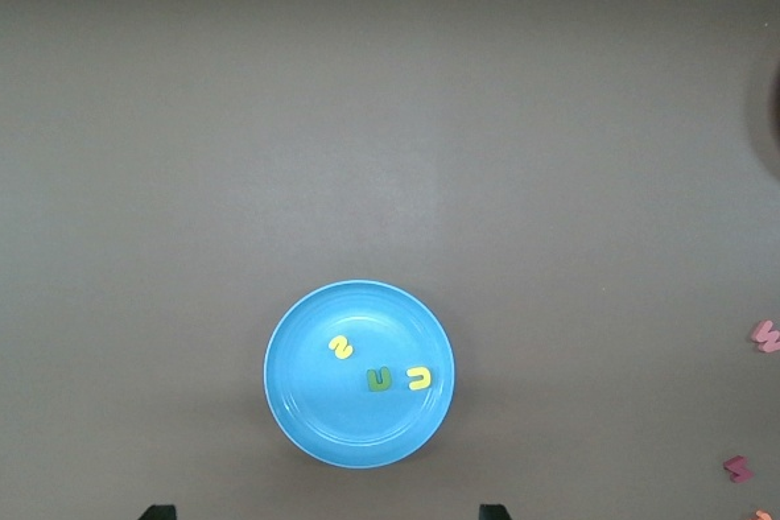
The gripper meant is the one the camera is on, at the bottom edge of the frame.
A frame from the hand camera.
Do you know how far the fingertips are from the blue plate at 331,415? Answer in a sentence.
The straight-line distance between the gripper tips and the blue plate at 331,415 is 394 mm.

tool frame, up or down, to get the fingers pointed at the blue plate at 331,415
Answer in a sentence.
In gripper coordinates, the vertical direction toward the blue plate at 331,415 is down.

